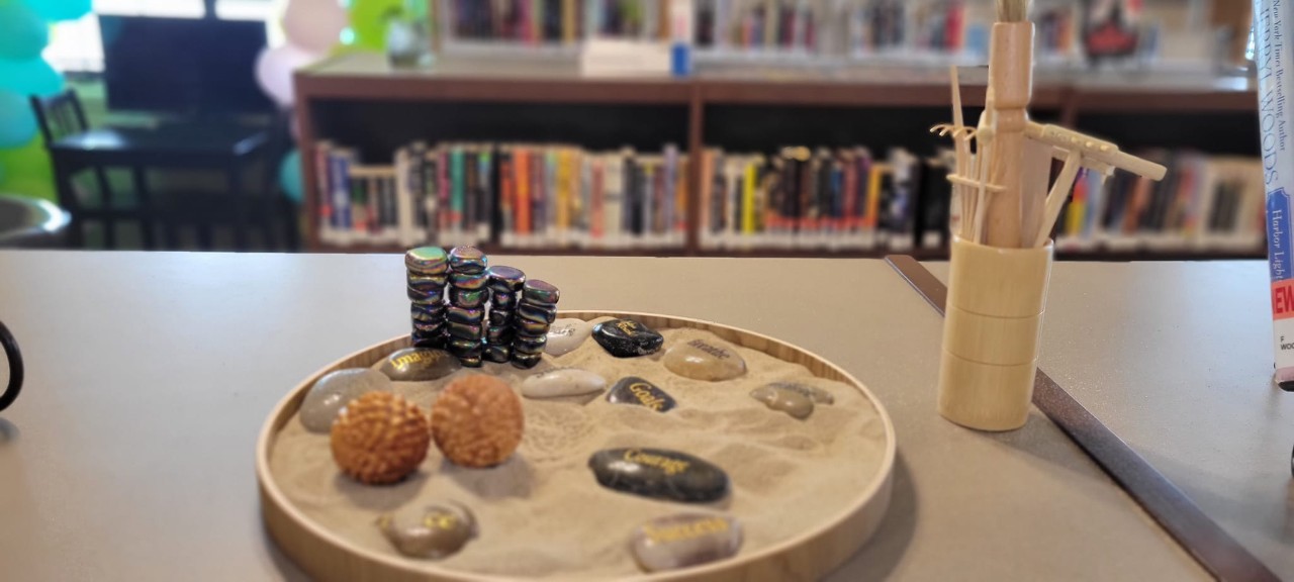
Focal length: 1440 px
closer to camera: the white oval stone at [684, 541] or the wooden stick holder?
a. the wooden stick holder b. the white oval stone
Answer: b.
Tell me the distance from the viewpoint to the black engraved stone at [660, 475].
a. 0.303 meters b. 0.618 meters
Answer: b.
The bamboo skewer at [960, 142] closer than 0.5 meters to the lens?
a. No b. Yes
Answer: a.
